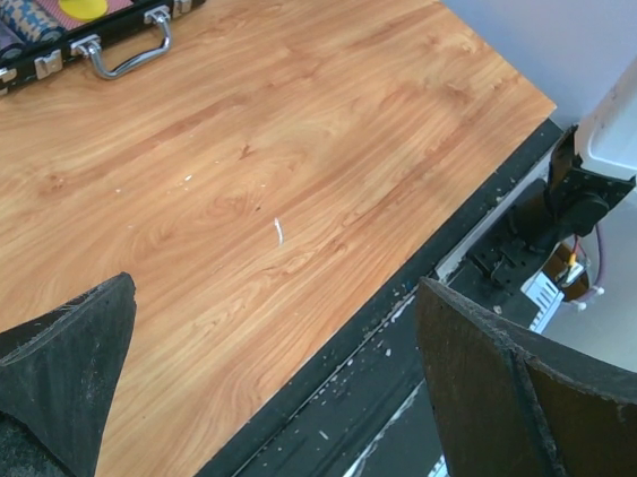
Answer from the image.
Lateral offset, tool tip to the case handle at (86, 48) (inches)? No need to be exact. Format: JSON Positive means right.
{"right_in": -8}
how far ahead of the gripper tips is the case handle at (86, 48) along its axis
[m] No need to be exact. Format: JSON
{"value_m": 0.37}
